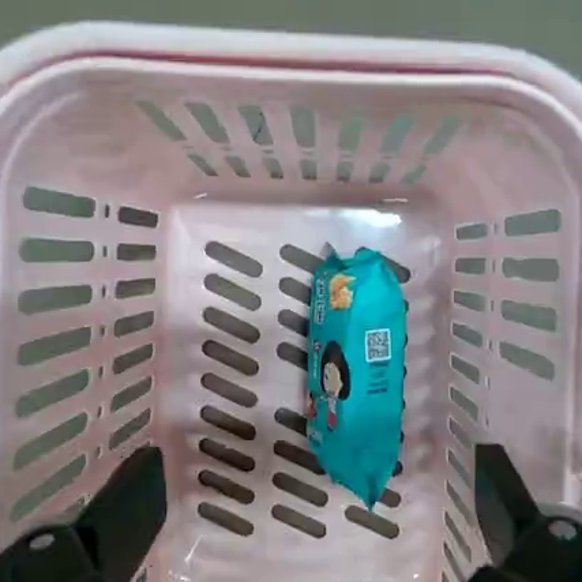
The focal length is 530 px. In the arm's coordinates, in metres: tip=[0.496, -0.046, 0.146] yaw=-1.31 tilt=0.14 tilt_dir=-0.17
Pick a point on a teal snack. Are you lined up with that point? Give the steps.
Teal snack: at (355, 371)
Spot straight below the gripper: (325, 377)
Error right in the image ≈ 0.014 m
Error up in the image ≈ 0.006 m
Image right, in the arm's axes = (cos(yaw), sin(yaw)) = (cos(-1.31), sin(-1.31)) = (0.258, -0.966)
Image up, in the arm's axes = (-sin(yaw), cos(yaw)) = (0.966, 0.258)
Move = error right × image right + error up × image up = 0.014 × (0.258, -0.966) + 0.006 × (0.966, 0.258) = (0.009, -0.012) m
Goal = tip + move = (0.496, -0.046) + (0.009, -0.012) = (0.505, -0.058) m
Length of the move = √(0.009² + (-0.012)²) = 0.015 m
Lined up (within 0.02 m)? 0.015 < 0.02, so yes
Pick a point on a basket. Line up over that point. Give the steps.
Basket: at (285, 49)
Spot straight below the gripper: (325, 377)
Error right in the image ≈ -0.010 m
Error up in the image ≈ 0.112 m
Image right, in the arm's axes = (cos(yaw), sin(yaw)) = (cos(-1.31), sin(-1.31)) = (0.258, -0.966)
Image up, in the arm's axes = (-sin(yaw), cos(yaw)) = (0.966, 0.258)
Move = error right × image right + error up × image up = -0.010 × (0.258, -0.966) + 0.112 × (0.966, 0.258) = (0.106, 0.039) m
Goal = tip + move = (0.496, -0.046) + (0.106, 0.039) = (0.602, -0.007) m
Length of the move = √(0.106² + 0.039²) = 0.113 m
Lined up already (within 0.02 m)? 0.113 ≥ 0.02, so no
